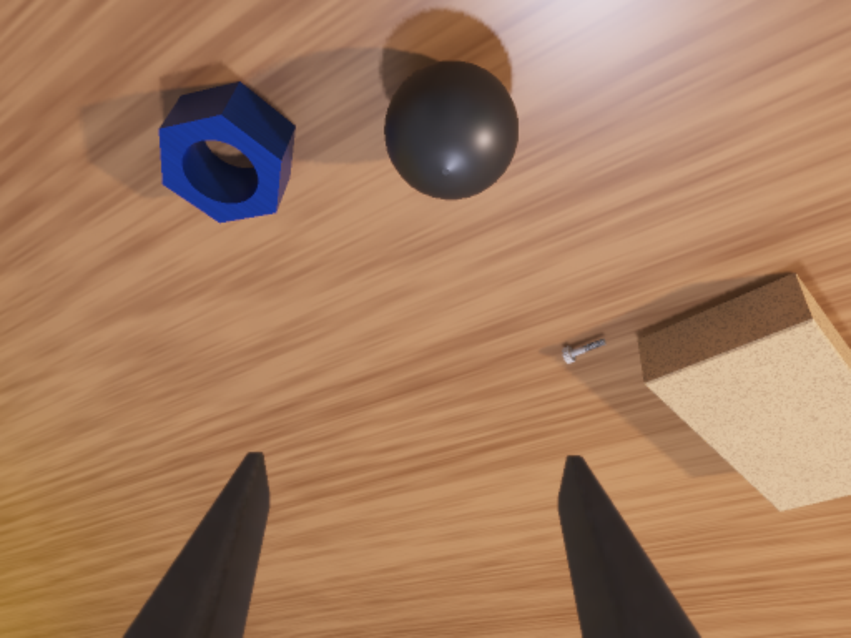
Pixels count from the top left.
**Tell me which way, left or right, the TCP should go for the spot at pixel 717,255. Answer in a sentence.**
Relative to my fingers, the spot at pixel 717,255 is on my right.

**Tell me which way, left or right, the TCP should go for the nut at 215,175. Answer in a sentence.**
Relative to my fingers, the nut at 215,175 is on my left.

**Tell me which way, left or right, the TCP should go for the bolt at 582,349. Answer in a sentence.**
Relative to my fingers, the bolt at 582,349 is on my right.

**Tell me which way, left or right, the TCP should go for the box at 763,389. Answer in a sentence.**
Relative to my fingers, the box at 763,389 is on my right.

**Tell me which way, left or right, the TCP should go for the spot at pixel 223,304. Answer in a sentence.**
Relative to my fingers, the spot at pixel 223,304 is on my left.

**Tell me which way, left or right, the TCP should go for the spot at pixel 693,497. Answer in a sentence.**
Relative to my fingers, the spot at pixel 693,497 is on my right.

